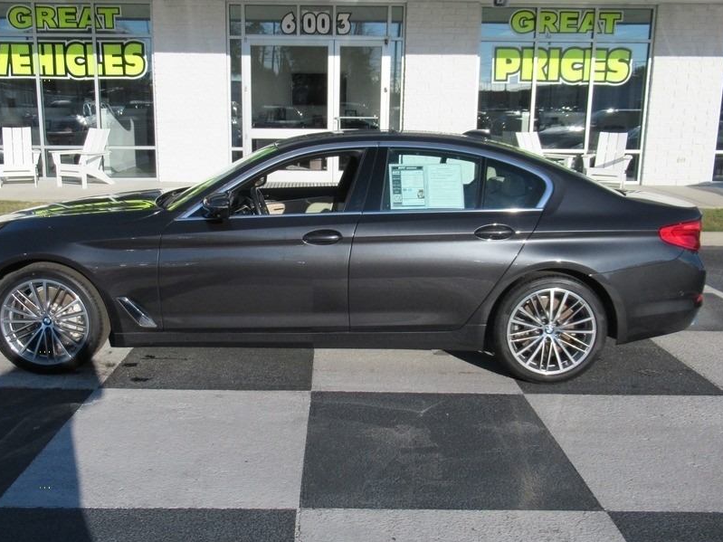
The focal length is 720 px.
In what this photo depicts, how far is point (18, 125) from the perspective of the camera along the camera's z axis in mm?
13770

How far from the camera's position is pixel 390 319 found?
4.69m

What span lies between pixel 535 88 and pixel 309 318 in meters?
10.7

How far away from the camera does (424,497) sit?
343 centimetres

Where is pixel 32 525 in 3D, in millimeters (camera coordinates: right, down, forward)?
(-1428, 1102, 3093)

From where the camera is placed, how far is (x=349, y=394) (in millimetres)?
4575

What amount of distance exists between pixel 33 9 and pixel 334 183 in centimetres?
1014

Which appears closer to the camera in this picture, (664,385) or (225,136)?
(664,385)

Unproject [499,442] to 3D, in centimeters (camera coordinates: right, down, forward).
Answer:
(75, 93, 400)

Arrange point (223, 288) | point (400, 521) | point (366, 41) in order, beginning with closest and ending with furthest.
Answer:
point (400, 521)
point (223, 288)
point (366, 41)

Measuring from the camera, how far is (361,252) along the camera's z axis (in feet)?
15.1

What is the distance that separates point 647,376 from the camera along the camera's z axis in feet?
16.6

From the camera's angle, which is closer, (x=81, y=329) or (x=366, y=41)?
(x=81, y=329)

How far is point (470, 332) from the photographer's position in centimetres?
476

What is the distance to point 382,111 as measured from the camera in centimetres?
1372

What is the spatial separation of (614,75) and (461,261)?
10892 mm

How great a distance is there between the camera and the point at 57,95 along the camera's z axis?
1368 cm

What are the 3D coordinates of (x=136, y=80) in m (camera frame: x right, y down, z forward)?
(-4.33, -3.67, 13.55)

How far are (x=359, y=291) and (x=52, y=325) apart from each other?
2.05 meters

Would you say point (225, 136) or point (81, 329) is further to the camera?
point (225, 136)

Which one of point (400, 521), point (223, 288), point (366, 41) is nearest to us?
point (400, 521)

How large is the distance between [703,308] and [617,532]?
415 centimetres

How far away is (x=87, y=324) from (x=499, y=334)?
268 centimetres
